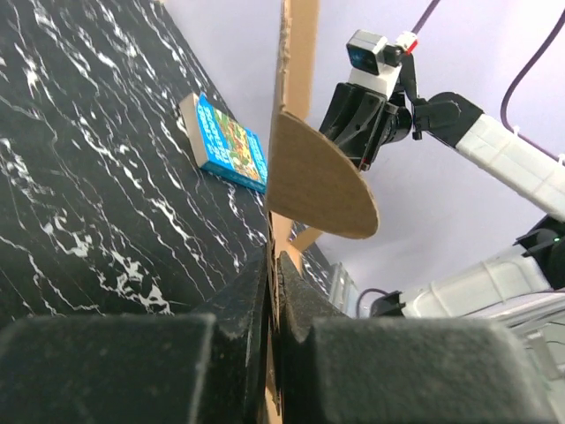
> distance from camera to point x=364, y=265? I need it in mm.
856 millimetres.
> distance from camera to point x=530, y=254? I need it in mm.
469 millimetres.
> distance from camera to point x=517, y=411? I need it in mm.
28 millimetres.
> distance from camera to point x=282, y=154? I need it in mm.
95 millimetres.
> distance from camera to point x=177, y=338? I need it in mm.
32 millimetres.
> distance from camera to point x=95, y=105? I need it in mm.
401 millimetres.
